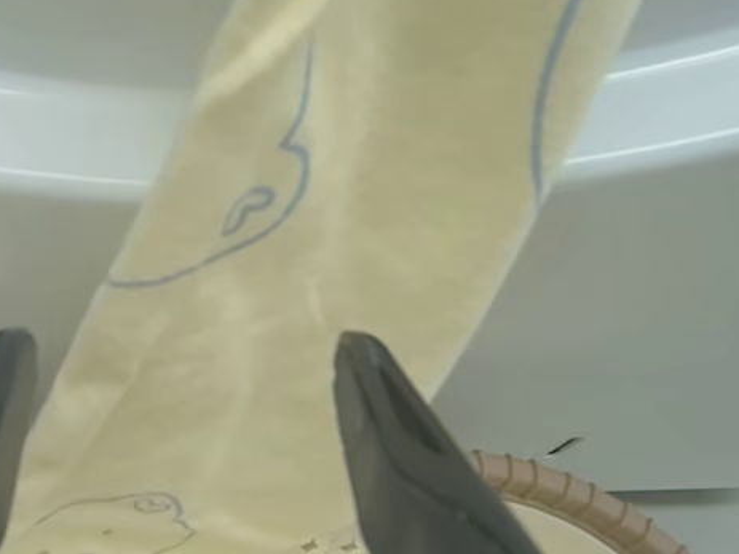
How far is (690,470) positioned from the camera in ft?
1.19

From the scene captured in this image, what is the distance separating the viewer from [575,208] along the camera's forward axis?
0.17 metres

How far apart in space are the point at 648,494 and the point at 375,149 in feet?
1.11

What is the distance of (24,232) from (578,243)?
115 millimetres

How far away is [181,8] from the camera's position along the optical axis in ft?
0.42

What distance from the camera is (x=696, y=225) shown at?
0.596 ft

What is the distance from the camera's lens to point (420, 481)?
0.268ft

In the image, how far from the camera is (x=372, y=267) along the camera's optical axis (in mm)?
137

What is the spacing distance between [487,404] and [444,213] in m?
0.14

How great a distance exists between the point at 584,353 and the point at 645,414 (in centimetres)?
6.5

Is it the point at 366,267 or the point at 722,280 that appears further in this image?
the point at 722,280

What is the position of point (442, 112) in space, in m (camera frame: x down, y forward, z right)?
(-0.024, 0.121, 0.010)

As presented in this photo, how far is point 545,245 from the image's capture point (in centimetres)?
17.8

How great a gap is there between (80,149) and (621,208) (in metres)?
0.11

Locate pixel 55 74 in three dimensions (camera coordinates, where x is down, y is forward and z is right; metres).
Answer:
(-0.037, 0.134, -0.057)

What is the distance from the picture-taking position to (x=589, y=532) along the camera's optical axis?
0.728 ft

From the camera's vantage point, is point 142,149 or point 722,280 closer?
point 142,149

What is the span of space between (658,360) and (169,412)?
15.2cm

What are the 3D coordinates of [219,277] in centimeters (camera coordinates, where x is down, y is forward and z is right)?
(0.0, 12.2, -2.3)

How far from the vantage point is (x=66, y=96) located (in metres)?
0.14
